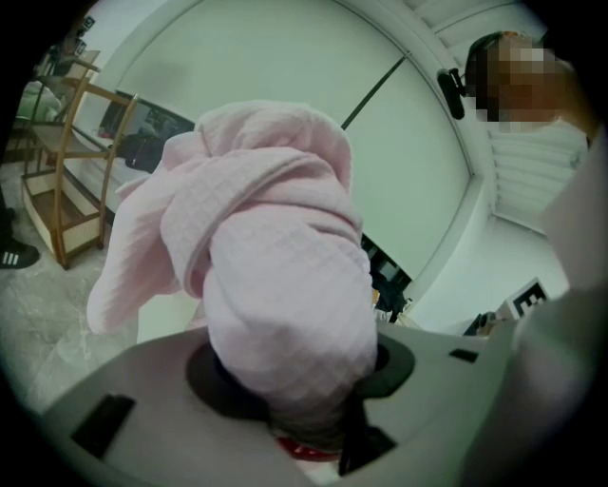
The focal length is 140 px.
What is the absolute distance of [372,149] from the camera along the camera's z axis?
80.8 centimetres

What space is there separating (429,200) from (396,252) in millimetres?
611

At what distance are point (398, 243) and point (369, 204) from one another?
0.52 meters

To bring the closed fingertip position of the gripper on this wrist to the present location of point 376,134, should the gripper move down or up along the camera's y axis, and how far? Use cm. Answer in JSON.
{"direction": "up", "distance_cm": 78.9}

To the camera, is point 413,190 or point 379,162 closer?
point 379,162

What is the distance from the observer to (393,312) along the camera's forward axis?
110.1cm

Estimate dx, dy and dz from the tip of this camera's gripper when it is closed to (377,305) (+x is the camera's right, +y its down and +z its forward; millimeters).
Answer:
(657, 515, 1051)

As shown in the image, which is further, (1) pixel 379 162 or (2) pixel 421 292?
(2) pixel 421 292

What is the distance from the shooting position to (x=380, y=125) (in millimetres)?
749

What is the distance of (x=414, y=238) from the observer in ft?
3.90

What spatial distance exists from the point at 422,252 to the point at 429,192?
0.64m

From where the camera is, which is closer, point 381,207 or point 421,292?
point 381,207

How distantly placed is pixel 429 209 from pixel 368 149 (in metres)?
0.91

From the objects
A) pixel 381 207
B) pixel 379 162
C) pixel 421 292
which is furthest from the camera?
pixel 421 292

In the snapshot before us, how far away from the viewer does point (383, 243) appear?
1.11 m

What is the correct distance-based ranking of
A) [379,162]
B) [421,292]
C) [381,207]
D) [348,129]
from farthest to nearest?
[421,292], [381,207], [379,162], [348,129]

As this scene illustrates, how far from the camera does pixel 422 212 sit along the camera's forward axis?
3.613ft

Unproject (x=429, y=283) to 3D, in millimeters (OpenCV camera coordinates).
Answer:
(1402, 454, 1270)

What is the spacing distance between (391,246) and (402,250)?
16.7 cm

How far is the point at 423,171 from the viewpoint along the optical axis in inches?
37.43

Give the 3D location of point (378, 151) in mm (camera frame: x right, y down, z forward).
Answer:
(507, -628, 819)

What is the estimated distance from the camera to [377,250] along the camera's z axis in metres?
1.18

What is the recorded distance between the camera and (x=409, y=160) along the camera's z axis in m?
0.89

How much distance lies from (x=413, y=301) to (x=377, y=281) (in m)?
0.59

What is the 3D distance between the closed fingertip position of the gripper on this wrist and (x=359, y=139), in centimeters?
103.4

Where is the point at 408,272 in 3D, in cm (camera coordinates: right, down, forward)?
(114.8, 32.1, 135.7)
